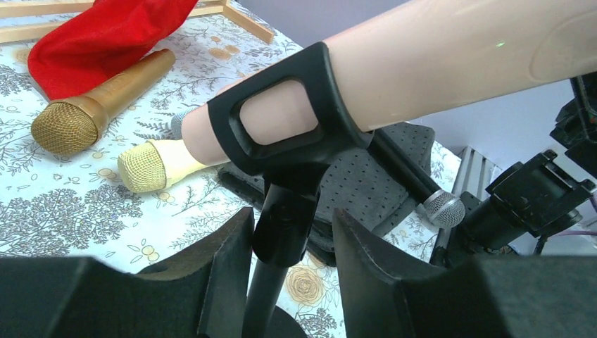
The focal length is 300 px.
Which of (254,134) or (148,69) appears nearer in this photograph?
(254,134)

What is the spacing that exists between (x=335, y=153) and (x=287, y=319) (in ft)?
0.636

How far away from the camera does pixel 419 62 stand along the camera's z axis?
0.250 ft

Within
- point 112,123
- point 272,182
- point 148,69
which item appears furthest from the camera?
point 148,69

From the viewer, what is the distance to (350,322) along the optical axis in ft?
0.324

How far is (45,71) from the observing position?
33.4 cm

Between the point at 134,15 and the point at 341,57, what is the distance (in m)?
0.379

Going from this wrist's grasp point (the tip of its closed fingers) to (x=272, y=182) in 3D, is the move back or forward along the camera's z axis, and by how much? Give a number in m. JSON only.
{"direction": "back", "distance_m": 0.034}

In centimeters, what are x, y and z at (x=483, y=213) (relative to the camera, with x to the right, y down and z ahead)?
(25.2, 5.7, 41.3)

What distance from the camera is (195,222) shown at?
29.4 centimetres

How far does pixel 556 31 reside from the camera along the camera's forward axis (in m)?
0.063

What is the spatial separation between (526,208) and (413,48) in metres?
0.366

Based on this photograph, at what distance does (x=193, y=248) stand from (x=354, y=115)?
0.062 meters

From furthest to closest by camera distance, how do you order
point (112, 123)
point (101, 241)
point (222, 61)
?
1. point (222, 61)
2. point (112, 123)
3. point (101, 241)

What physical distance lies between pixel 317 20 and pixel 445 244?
0.596 meters

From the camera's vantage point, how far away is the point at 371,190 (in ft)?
1.342

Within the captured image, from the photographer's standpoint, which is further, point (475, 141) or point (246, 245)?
point (475, 141)

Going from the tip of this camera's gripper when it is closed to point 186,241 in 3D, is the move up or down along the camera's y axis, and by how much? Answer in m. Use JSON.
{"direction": "down", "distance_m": 0.045}

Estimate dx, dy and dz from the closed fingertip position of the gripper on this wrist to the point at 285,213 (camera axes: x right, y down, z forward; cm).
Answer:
(-0.3, -0.3, -3.3)

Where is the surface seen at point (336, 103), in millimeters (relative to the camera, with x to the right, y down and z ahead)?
(10, -19, 84)

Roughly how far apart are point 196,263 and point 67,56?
39.4 cm

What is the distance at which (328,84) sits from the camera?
8.3 cm

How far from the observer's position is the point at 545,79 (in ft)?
0.232

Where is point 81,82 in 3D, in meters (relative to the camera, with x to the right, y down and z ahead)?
(-0.256, -0.105, 0.350)

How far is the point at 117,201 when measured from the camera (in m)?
0.277

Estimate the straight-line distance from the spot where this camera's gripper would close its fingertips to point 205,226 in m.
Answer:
0.174
